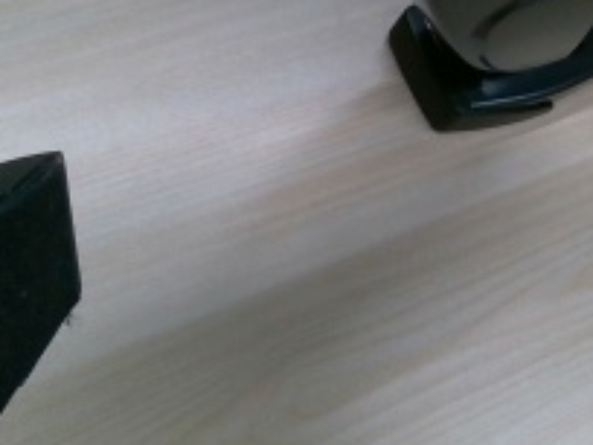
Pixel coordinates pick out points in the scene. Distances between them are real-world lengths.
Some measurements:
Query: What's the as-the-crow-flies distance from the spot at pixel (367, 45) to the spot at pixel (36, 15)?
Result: ~11.2 cm
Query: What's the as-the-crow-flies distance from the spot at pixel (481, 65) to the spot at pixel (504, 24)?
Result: ~2.6 cm
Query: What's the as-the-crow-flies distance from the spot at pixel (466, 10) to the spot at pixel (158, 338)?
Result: ~12.0 cm
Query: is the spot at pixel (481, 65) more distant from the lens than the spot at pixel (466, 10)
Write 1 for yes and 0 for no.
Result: 1
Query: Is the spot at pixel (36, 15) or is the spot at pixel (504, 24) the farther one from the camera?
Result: the spot at pixel (36, 15)
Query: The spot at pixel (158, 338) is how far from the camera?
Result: ~18.3 cm
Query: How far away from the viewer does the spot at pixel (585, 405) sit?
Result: ~20.1 cm
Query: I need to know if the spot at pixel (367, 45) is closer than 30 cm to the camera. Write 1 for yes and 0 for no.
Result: 1
